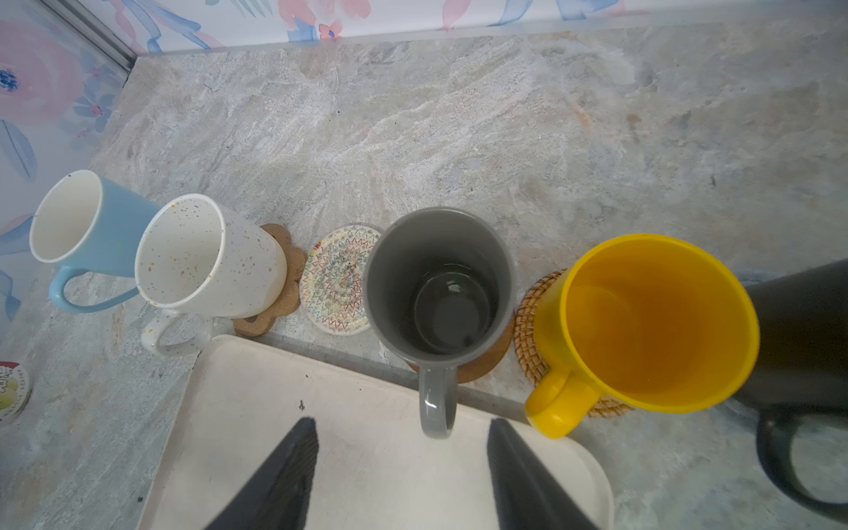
* **forward fingertip travel left to the brown disc coaster at [251, 326]:** 19.2 centimetres
* **sideways move to the grey cup at [407, 271]:** 0.7 centimetres to the right
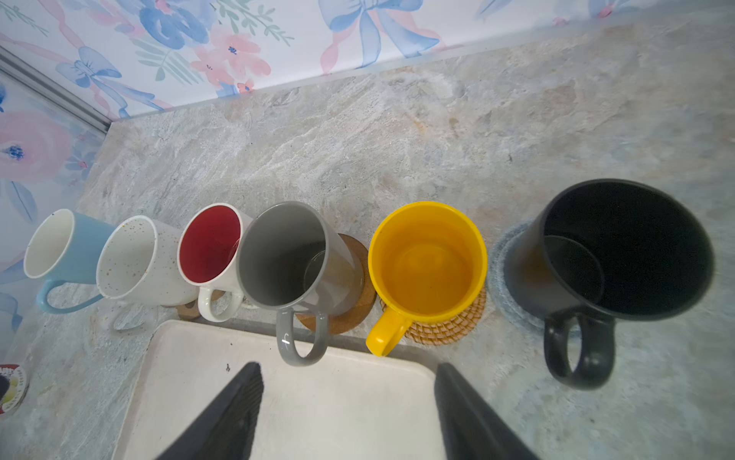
* **forward fingertip travel left to the grey mug at [299, 270]:** 18.2 centimetres
* **sideways move to the black cup at [613, 256]:** 21.6 centimetres to the right
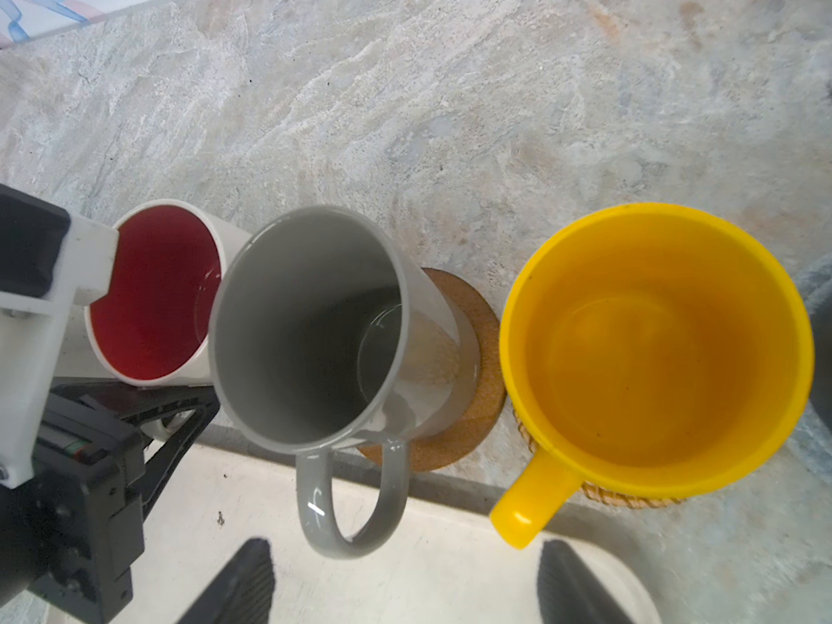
* **forward fingertip travel left to the grey mug at [342, 345]:** 14.9 centimetres
* **sideways move to the grey mug at [342, 345]:** 3.1 centimetres to the left
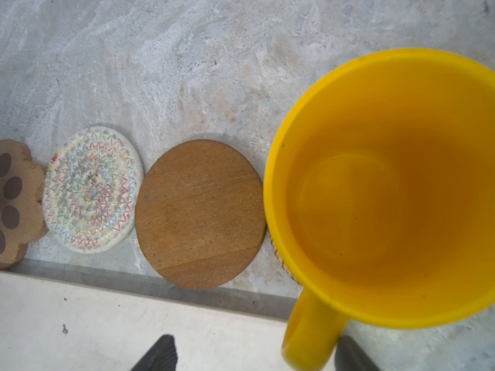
* **forward fingertip travel left to the paw-shaped coaster at [13, 225]:** 14.2 centimetres
* **sideways move to the paw-shaped coaster at [13, 225]:** 22.7 centimetres to the left
